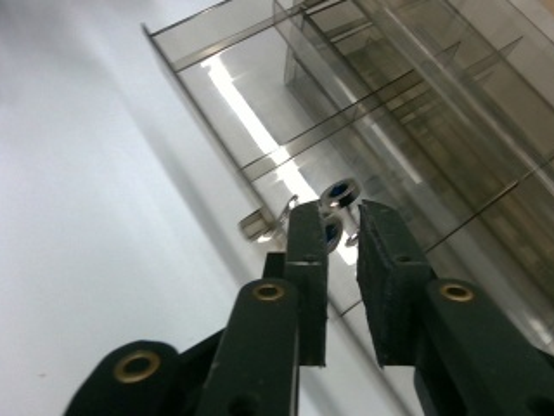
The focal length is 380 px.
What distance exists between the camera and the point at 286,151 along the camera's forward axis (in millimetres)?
256

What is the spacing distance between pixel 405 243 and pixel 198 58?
24.8 centimetres

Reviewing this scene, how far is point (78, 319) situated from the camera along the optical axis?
8.40 inches

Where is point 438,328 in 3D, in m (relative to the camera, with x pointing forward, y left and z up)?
(0.061, -0.027, -0.020)

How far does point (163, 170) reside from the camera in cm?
24.8

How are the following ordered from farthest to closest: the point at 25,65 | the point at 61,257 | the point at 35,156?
the point at 25,65, the point at 35,156, the point at 61,257

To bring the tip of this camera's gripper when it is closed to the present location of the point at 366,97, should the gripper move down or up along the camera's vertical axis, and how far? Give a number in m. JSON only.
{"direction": "up", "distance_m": 0.066}

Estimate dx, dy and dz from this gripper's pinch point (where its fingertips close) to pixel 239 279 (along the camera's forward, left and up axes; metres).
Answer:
(0.113, 0.040, -0.036)

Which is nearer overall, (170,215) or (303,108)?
(170,215)

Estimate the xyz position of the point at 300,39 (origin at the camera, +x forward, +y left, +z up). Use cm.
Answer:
(22.2, -1.4, 10.0)

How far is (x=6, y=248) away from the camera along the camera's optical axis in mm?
226

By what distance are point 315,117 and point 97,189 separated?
147 millimetres

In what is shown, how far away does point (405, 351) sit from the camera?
3.01 inches

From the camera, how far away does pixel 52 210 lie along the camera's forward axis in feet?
0.773

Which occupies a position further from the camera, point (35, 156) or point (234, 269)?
point (35, 156)

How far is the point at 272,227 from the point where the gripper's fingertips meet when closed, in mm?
47

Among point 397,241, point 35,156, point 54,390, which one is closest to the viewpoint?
point 397,241

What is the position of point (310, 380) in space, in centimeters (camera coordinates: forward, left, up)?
(20.5, -1.9, -9.5)

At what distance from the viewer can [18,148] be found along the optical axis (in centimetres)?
25.0

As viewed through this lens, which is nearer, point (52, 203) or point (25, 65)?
point (52, 203)

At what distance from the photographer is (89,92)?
0.875 ft

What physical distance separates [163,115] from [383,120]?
150mm

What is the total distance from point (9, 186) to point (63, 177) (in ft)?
0.099

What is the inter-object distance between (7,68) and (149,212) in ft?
0.483

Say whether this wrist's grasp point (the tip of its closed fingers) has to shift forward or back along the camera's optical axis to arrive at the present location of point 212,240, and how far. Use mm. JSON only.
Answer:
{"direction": "forward", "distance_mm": 121}

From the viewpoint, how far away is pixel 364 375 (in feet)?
0.679
